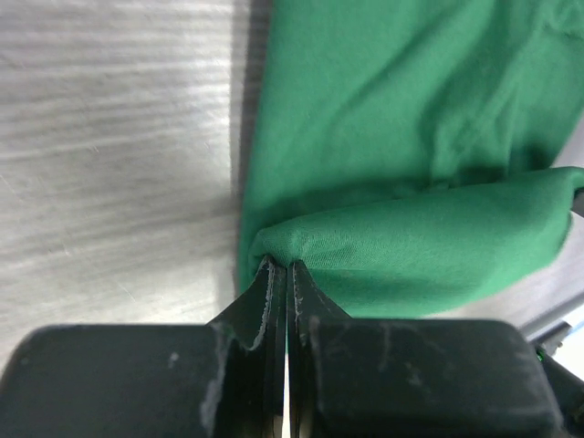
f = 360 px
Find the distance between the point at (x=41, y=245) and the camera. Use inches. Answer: 4.5 in
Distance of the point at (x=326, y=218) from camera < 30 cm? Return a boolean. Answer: true
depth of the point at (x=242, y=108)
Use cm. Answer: 12.7 cm
